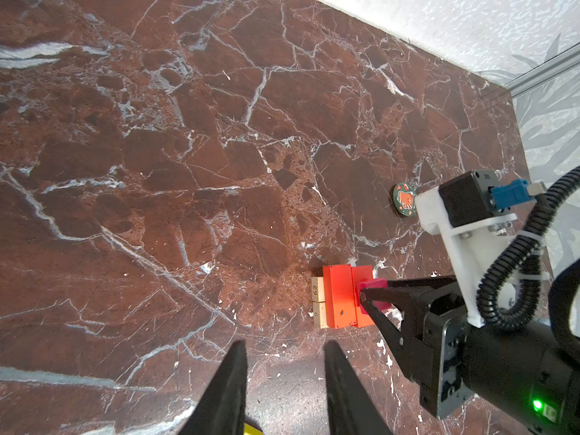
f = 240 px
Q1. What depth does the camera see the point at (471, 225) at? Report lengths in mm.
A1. approx. 158 mm

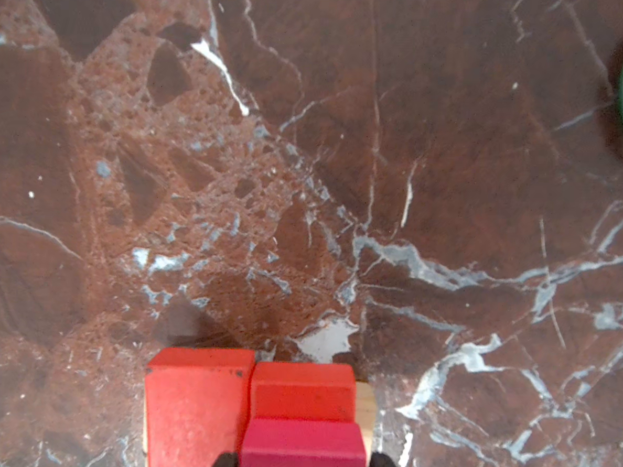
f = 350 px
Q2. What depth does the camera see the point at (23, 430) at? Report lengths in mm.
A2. approx. 124 mm

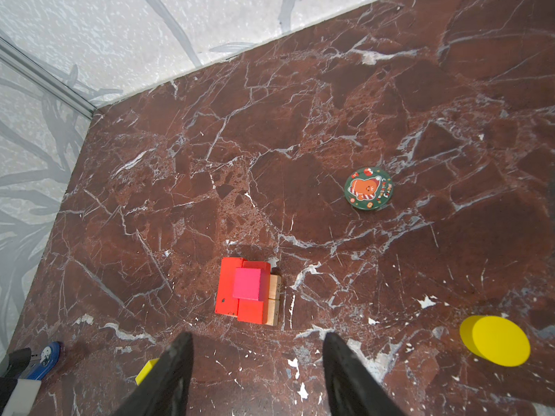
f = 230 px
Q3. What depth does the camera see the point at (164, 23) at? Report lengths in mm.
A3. approx. 437 mm

